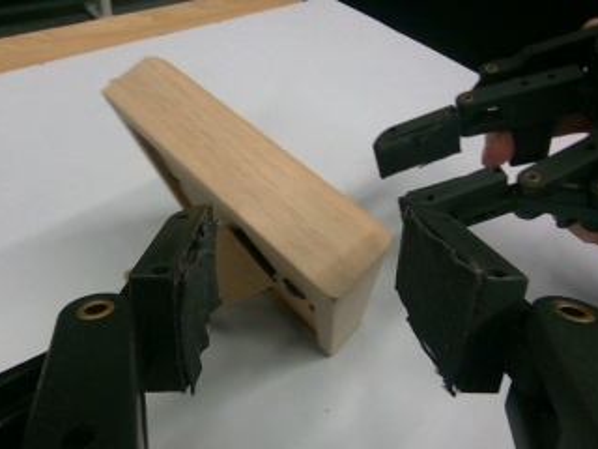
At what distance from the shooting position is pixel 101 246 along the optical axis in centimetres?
23.1

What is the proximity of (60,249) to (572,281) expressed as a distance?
0.346m

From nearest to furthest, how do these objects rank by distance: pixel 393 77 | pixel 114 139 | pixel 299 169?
pixel 299 169
pixel 114 139
pixel 393 77

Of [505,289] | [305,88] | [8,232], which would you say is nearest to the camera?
[505,289]

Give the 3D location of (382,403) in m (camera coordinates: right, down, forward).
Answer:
(0.042, 0.091, 0.209)

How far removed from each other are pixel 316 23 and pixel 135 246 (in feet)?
1.319

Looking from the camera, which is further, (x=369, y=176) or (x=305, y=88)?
(x=305, y=88)

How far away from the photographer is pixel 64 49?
15.11 inches

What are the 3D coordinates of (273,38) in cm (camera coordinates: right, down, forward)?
(-2.9, -21.1, 45.6)

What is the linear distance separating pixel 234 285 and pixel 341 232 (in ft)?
0.234

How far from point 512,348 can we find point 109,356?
6.7 cm

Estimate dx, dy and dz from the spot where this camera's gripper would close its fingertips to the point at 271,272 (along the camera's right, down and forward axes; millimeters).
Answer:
(-14, 14, 62)

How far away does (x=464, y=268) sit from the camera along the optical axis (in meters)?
0.077

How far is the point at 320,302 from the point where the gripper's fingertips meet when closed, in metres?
0.023

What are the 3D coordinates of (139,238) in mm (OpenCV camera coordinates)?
(-98, 9, 240)

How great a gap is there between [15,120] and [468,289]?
325mm

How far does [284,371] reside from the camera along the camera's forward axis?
0.685 ft

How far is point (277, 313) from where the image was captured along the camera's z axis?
0.230 m

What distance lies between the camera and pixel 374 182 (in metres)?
0.327

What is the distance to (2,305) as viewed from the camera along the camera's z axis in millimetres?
195

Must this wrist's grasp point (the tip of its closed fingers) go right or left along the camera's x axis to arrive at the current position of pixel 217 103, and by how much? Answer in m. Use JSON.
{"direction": "left", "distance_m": 0.032}

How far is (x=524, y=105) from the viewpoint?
0.186 meters

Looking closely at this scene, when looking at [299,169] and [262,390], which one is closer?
[299,169]

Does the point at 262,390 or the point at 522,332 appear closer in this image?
the point at 522,332

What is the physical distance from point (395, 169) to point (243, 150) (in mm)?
90

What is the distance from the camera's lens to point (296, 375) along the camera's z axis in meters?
0.209

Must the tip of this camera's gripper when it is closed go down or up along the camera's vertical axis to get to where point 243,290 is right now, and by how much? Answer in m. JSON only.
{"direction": "down", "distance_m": 0.023}
